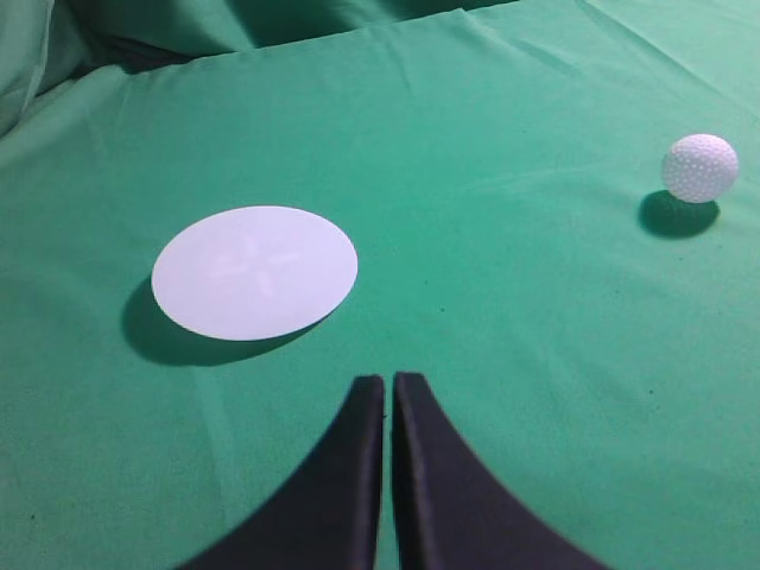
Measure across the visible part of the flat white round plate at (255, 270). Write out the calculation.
Physical size ≈ 12.0 cm
Opposite edges: (151, 281), (358, 265)
Size in pixels = √((358 - 151)² + (281 - 265)²) = 208 px
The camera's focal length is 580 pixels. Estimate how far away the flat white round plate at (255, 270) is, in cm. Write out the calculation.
Distance = focal length · physical size / size in pixels = 580 · 12.0 / 208 = 33.5 cm
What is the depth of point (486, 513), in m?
0.072
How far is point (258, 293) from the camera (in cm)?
33.2
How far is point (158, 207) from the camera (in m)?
0.430
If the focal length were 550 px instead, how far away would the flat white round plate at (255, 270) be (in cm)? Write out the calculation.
Distance = focal length · physical size / size in pixels = 550 · 12.0 / 208 = 31.7 cm
